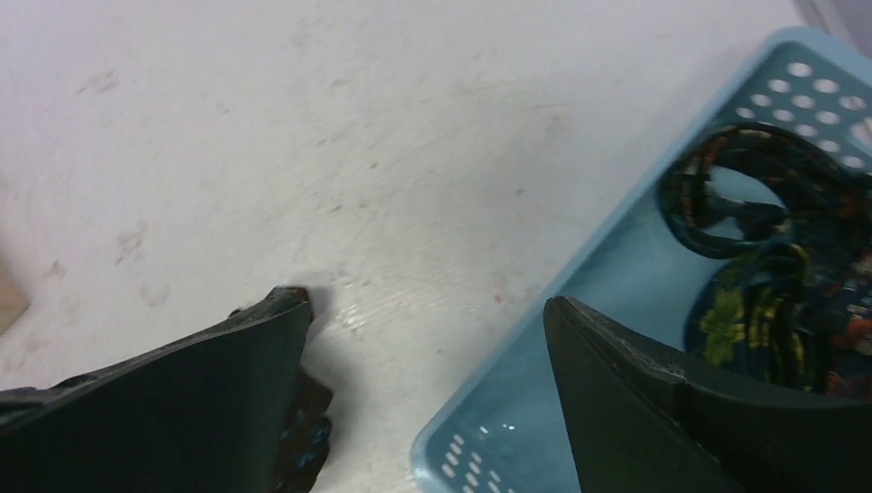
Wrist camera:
find the forward offset of the basket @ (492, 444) from the fingertips along the gripper's pointing direction
Reply in plain English. That'd be 0.5 cm.
Tell me which way, left or right, the TCP should go for the basket. Reply in plain English. Pretty sure it's right.
